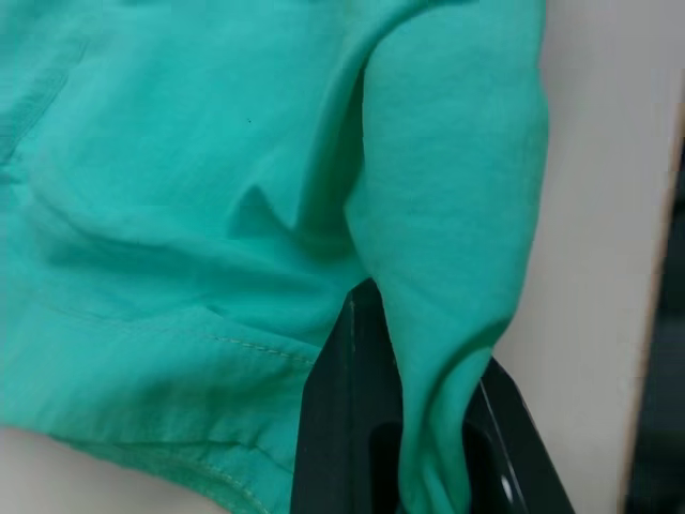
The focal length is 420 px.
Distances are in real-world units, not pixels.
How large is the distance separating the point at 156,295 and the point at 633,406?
116mm

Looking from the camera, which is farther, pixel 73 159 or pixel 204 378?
pixel 73 159

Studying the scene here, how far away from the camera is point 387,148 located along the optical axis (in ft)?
0.228

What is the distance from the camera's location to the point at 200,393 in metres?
0.089

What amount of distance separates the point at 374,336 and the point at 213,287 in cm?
5.1

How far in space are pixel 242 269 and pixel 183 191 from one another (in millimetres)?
36

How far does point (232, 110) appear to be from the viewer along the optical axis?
0.411 feet

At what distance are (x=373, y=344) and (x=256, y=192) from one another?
0.059m

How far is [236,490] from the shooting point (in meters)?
0.085

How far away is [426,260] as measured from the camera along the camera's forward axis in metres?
0.062

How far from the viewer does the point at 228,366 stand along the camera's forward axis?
88mm

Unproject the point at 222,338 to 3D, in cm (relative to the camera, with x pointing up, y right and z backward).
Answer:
(-1.8, -2.6, -9.1)

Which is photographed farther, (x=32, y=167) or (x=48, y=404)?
(x=32, y=167)

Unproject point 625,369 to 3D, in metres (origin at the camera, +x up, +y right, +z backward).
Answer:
(-0.027, 0.067, -0.099)

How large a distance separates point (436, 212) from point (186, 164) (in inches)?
3.39

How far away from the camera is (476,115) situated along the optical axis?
0.214ft

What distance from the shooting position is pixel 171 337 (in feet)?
0.311

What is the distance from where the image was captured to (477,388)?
0.196 feet

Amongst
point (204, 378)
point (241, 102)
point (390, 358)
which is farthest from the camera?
point (241, 102)

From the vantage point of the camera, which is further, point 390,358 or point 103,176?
point 103,176

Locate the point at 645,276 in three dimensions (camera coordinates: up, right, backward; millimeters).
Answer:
(-5, 77, -105)

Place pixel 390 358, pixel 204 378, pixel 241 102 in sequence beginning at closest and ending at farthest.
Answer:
pixel 390 358, pixel 204 378, pixel 241 102

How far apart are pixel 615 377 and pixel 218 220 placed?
0.104 metres
